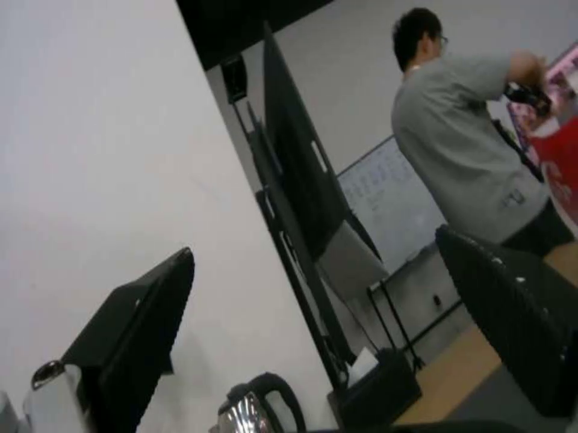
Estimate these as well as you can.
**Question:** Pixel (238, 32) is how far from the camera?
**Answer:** The camera is 320.1 cm from pixel (238, 32).

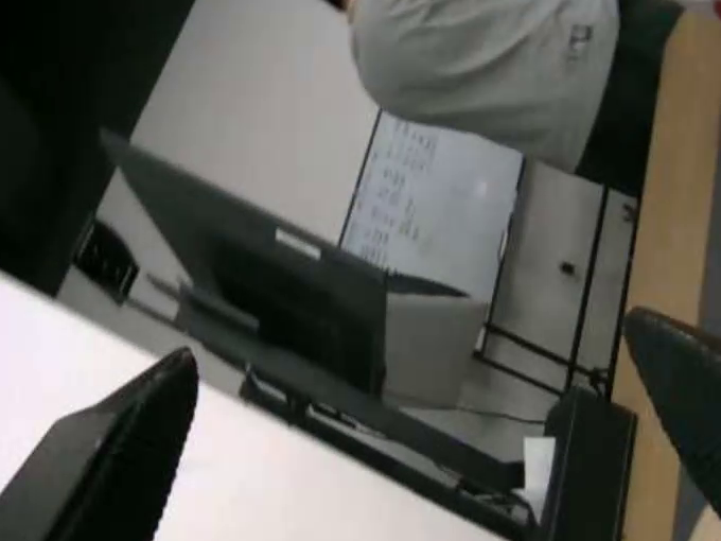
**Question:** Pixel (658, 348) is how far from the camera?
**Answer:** The camera is 10.5 cm from pixel (658, 348).

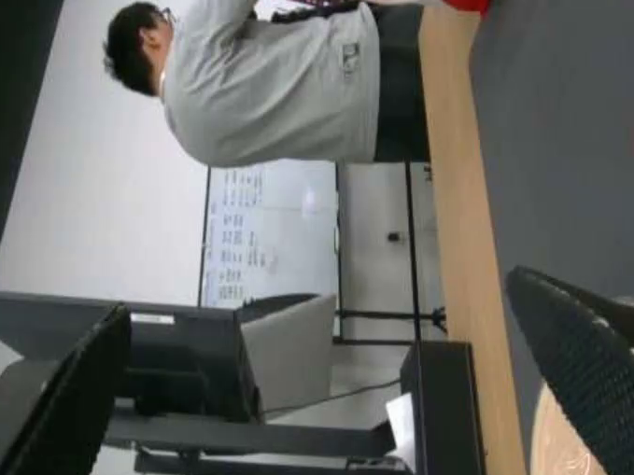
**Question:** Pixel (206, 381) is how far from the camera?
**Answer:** The camera is 90.9 cm from pixel (206, 381).

